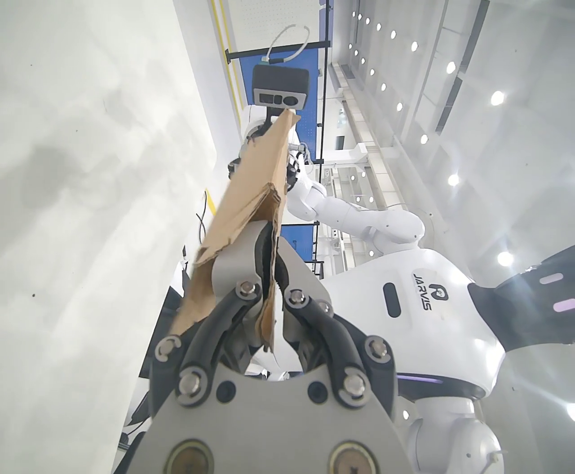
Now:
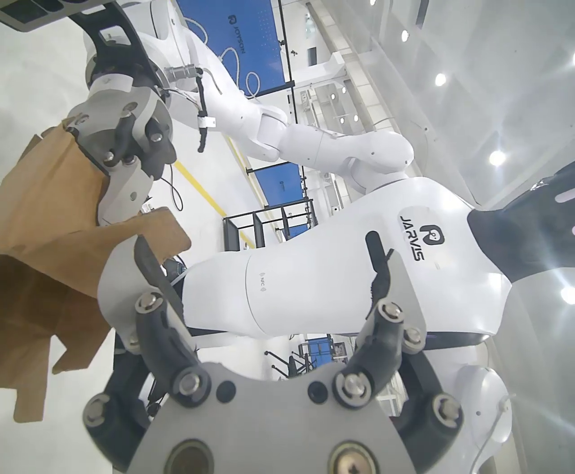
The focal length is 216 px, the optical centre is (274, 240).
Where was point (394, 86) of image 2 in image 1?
[410, 179]
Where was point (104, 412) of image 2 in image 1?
on the gripper
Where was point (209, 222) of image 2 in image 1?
hidden
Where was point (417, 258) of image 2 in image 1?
[425, 308]
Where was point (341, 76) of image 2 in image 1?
[363, 163]
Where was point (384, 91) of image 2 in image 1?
[401, 181]
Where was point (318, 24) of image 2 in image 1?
[349, 118]
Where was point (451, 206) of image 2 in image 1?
[454, 276]
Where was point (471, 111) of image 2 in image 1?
[480, 211]
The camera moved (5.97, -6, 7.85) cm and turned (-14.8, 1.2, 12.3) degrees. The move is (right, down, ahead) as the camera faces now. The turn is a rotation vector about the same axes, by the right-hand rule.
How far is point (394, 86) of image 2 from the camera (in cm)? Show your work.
In image 1: (410, 179)
Lens distortion: too large to triangulate
Estimated depth ≈ 427.6 cm
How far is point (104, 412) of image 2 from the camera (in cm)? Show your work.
In image 1: it moves with the camera, so can't triangulate
Estimated depth ≈ 5.9 cm
